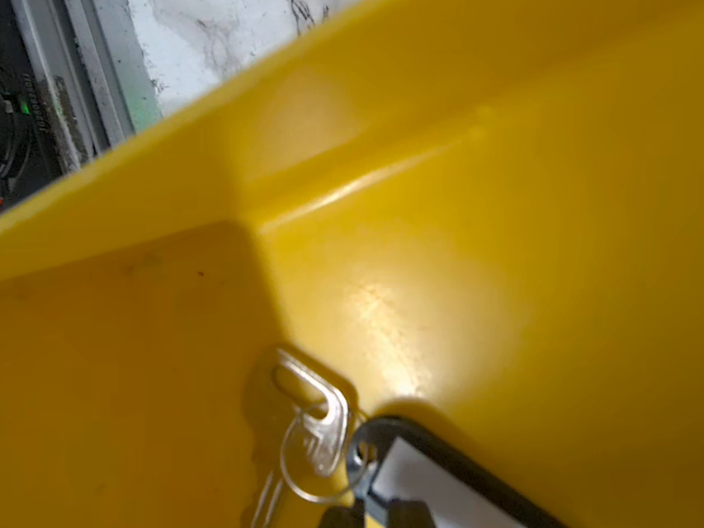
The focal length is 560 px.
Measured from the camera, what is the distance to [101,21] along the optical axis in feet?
0.972

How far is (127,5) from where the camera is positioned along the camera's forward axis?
28.8 cm

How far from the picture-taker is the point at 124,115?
11.82 inches

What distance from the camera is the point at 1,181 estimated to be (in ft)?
1.013

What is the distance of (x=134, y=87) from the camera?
0.295m

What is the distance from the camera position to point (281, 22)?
261mm

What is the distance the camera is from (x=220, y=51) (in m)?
0.274
